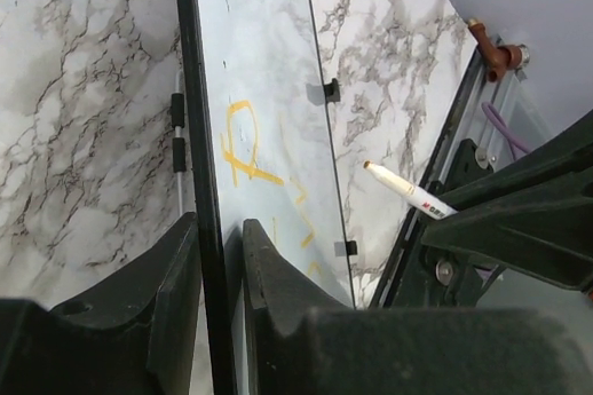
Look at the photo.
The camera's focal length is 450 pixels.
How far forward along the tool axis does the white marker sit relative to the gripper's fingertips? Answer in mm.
59 mm
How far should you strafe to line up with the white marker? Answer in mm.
Right by 99 mm
